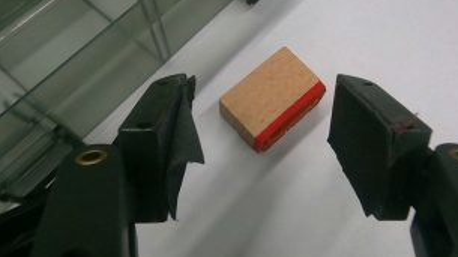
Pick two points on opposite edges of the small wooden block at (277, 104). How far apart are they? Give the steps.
Real size ~ 2.5 cm
Edges: (249, 74), (294, 123)
Apparent size = sqrt((294 - 249)**2 + (123 - 74)**2) = 67 px
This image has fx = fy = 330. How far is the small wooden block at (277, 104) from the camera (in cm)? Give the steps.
Distance from the camera = focal length * real size / apparent size = 330 * 2.5 / 67 = 12.3 cm
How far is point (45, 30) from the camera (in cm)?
14.1
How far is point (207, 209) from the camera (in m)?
0.121
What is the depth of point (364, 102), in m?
0.082
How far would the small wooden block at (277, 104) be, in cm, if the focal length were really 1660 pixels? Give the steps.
Distance from the camera = focal length * real size / apparent size = 1660 * 2.5 / 67 = 61.9 cm
